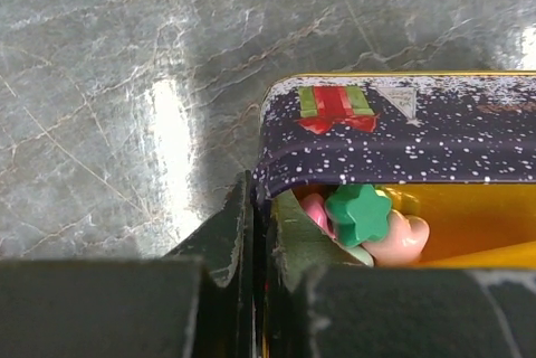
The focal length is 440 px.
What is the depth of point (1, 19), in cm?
17.9
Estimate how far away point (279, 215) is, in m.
0.103
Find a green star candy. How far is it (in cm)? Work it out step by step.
Location: (356, 209)
Edges: (330, 220), (391, 205)
Span in the image = √((391 - 330)² + (220 - 205)²) = 63 px
True span ≈ 2.2 cm
Depth = focal length × true span / span in the image = 440 × 2.2 / 63 = 15.4 cm
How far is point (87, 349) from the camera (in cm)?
3.0
